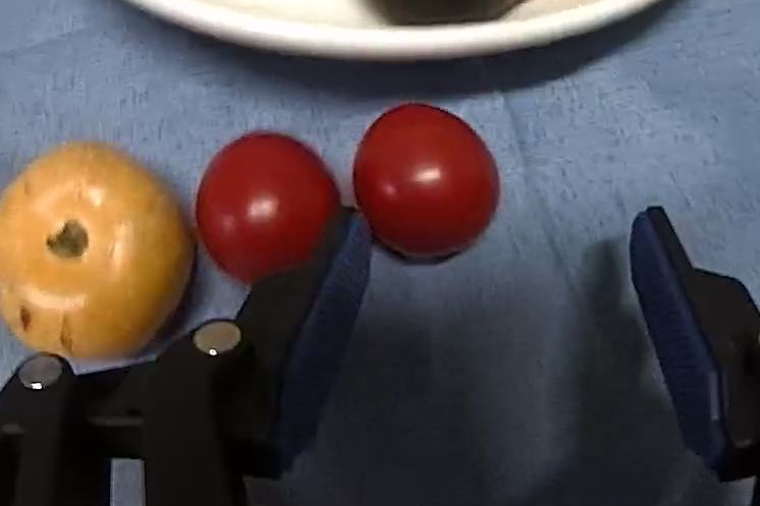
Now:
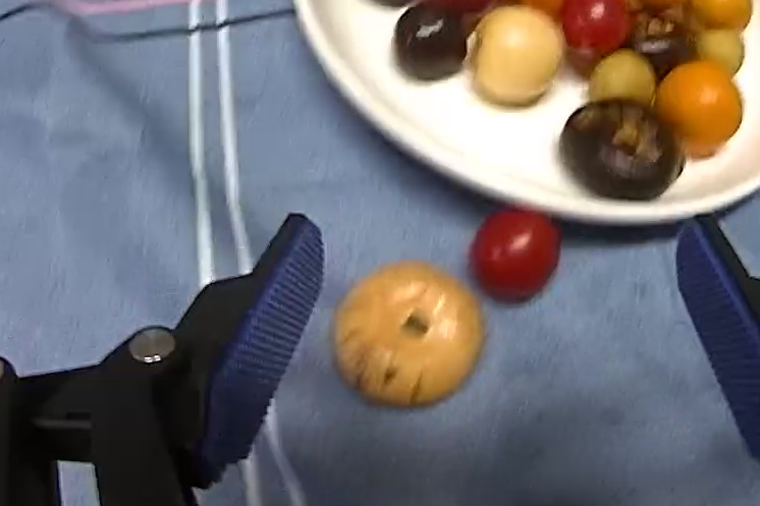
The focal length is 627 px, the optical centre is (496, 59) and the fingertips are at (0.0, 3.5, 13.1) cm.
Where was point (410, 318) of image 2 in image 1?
[62, 230]
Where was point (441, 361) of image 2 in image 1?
[102, 292]
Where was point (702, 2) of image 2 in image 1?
out of view
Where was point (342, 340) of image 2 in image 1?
out of view
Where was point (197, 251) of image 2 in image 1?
out of view
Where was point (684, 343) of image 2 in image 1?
[540, 235]
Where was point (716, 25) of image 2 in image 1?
out of view
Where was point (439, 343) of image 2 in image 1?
[101, 266]
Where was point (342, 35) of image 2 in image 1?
out of view
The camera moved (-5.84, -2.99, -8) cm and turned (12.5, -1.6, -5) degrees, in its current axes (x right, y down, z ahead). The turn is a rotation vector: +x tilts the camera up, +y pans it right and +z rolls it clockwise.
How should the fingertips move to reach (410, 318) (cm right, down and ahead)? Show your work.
Same point in image 1: (62, 230)
Lens distortion: too large to triangulate
Depth: about 16.7 cm
Right of the camera: about -2.4 cm
Down from the camera: about 7.4 cm
Offset = (right, down, depth) - fingertips = (-2.4, 7.4, 16.7) - (0.0, 3.5, 13.1) = (-2.4, 3.9, 3.6) cm
Between the fingers? no
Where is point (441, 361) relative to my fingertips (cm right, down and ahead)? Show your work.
Same point in image 1: (102, 292)
Lens distortion: too large to triangulate
Depth: about 16.2 cm
Right of the camera: about -1.5 cm
Down from the camera: about 8.5 cm
Offset = (right, down, depth) - fingertips = (-1.5, 8.5, 16.2) - (0.0, 3.5, 13.1) = (-1.5, 5.0, 3.1) cm
Between the fingers? no
